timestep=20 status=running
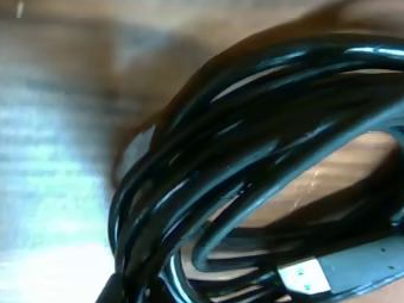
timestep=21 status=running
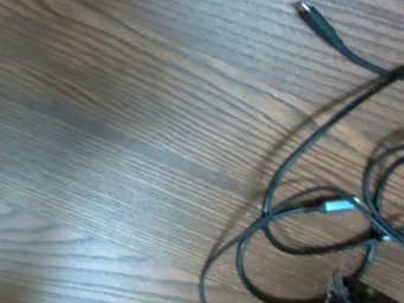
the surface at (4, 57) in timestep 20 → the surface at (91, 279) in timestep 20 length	9.2 cm
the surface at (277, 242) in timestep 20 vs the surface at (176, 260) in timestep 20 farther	the surface at (277, 242) in timestep 20
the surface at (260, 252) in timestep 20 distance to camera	13.1 cm
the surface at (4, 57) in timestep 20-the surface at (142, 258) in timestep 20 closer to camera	the surface at (4, 57) in timestep 20
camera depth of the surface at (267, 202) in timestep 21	30.9 cm
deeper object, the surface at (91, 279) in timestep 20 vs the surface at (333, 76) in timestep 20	the surface at (91, 279) in timestep 20
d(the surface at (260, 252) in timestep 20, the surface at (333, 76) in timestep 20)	6.6 cm
